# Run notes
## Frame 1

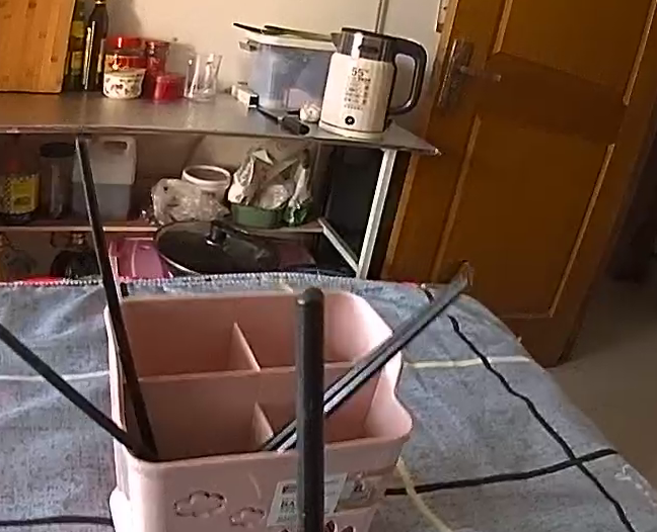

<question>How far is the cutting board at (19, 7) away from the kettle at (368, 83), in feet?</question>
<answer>approximately 2.8 feet</answer>
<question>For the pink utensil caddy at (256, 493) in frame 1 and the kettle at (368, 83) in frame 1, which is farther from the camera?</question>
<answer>the kettle</answer>
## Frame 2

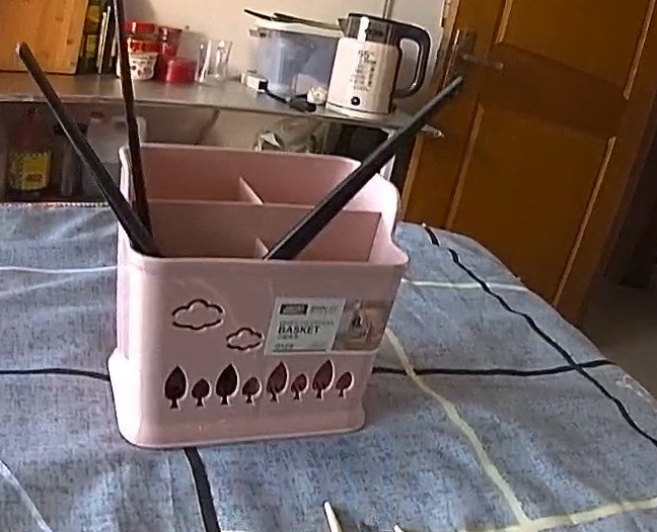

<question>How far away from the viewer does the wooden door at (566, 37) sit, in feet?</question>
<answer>approximately 5.1 feet</answer>
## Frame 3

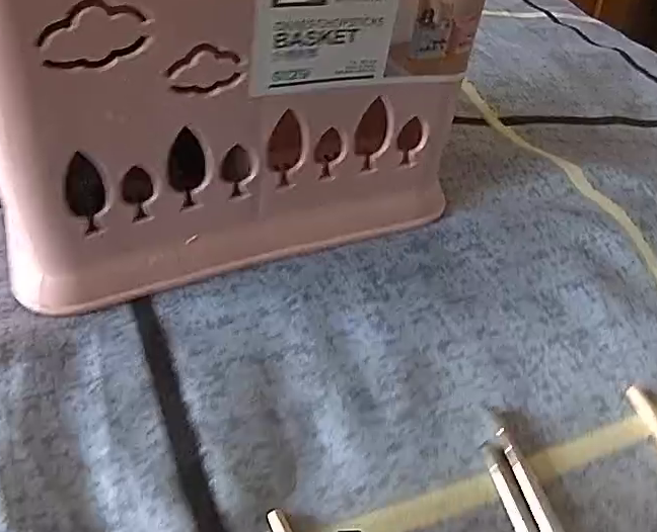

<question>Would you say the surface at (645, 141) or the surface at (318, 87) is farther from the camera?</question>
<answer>the surface at (645, 141)</answer>
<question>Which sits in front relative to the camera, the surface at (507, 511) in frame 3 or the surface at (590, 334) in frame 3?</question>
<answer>the surface at (507, 511) in frame 3</answer>
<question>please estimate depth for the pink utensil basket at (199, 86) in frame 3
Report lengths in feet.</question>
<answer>approximately 0.5 feet</answer>
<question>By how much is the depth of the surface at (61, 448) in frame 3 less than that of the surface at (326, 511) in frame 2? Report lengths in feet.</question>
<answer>0.5 feet</answer>
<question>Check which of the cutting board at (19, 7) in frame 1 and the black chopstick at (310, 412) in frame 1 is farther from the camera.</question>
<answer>the cutting board</answer>
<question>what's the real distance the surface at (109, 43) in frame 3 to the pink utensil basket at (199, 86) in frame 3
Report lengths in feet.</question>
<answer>approximately 0.1 feet</answer>
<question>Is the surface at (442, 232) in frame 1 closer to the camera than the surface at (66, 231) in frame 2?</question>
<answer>no</answer>
